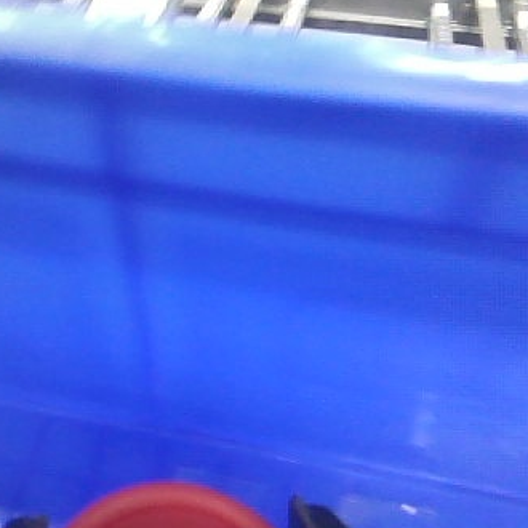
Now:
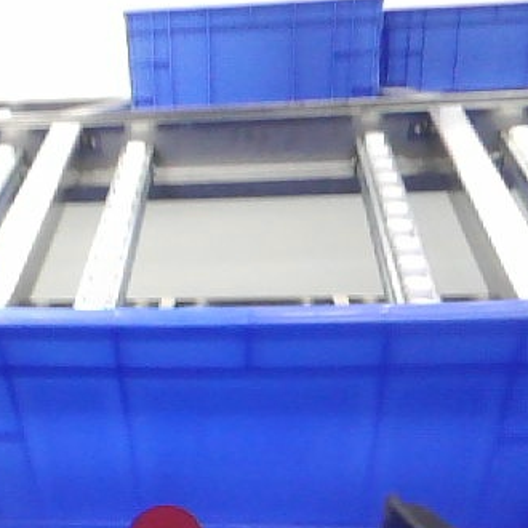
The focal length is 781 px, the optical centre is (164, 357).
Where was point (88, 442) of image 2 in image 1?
[52, 305]
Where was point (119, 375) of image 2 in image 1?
[118, 191]
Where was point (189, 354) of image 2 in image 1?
[299, 171]
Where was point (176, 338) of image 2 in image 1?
[271, 126]
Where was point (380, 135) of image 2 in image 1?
out of view
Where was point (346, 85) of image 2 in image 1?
out of view
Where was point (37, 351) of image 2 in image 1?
out of view
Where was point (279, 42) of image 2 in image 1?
out of view
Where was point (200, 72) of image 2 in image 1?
out of view
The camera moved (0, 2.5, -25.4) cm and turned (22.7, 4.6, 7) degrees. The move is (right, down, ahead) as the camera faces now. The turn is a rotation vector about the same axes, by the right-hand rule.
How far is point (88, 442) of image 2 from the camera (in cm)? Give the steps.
Match in image 1: (52, 305)
Lens distortion: small
Corrected for the turn = (52, 305) rotated by (-22.7, -4.6, -7) degrees = (-8, 645)
Shift in y = 645 - 442 = 203 px
Pixels from centre = 645 - 357 = 288 px
Depth = (focal length × move down - pixels from centre × move ahead) / shift = (781 × 2.5 - 288 × (-25.4)) / 203 = (1952.5 - (-7315.2)) / 203 = 9267.7 / 203 = 45.7 cm
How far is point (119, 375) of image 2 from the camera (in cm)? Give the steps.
Match in image 1: (118, 191)
Lens distortion: small
Corrected for the turn = (118, 191) rotated by (-22.7, -4.6, -7) degrees = (53, 515)
Shift in y = 515 - 375 = 140 px
Pixels from centre = 515 - 357 = 158 px
Depth = (focal length × move down - pixels from centre × move ahead) / shift = (781 × 2.5 - 158 × (-25.4)) / 140 = (1952.5 - (-4013.2)) / 140 = 5965.7 / 140 = 42.6 cm
